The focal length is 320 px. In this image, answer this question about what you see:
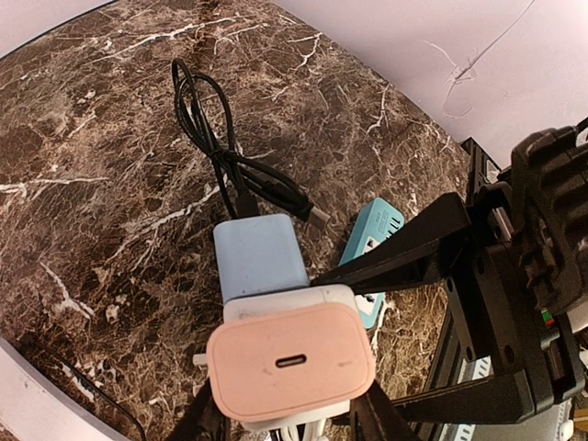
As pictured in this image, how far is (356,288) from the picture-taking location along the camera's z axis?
152 mm

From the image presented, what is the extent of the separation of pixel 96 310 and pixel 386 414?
0.251 m

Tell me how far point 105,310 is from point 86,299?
1.9 cm

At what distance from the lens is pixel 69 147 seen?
27.3cm

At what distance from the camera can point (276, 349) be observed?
0.076 metres

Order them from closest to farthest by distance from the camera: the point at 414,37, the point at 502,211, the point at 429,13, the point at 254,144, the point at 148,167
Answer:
the point at 502,211 → the point at 148,167 → the point at 254,144 → the point at 429,13 → the point at 414,37

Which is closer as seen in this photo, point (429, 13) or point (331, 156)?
point (331, 156)

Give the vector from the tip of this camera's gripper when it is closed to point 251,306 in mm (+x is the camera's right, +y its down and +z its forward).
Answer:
(-17, -19, 35)

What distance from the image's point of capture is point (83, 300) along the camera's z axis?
22.7cm

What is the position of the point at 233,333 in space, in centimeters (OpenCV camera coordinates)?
(-1.4, 2.9, 7.8)

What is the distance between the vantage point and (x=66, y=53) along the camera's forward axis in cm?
31.5

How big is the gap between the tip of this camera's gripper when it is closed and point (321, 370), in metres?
0.025

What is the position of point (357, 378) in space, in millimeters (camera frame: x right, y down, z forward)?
(18, 40, 73)

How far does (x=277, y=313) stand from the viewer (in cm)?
8.3

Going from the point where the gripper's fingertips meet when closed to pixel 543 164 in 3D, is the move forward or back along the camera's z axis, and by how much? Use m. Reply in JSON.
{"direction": "back", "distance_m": 0.045}

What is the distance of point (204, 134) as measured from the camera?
201 mm

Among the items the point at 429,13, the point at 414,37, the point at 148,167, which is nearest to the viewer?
the point at 148,167

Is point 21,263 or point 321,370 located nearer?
point 321,370

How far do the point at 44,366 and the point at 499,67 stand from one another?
2.746ft

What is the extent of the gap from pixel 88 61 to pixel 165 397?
1.335 ft

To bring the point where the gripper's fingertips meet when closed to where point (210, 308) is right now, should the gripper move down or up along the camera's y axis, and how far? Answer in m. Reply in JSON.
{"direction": "down", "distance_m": 0.023}

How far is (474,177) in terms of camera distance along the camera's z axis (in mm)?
559

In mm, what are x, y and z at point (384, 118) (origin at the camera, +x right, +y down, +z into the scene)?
(169, -179, 507)

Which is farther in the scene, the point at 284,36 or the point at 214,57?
the point at 284,36

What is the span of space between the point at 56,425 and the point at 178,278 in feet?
0.546

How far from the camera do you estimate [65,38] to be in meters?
0.324

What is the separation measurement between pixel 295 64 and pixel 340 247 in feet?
1.032
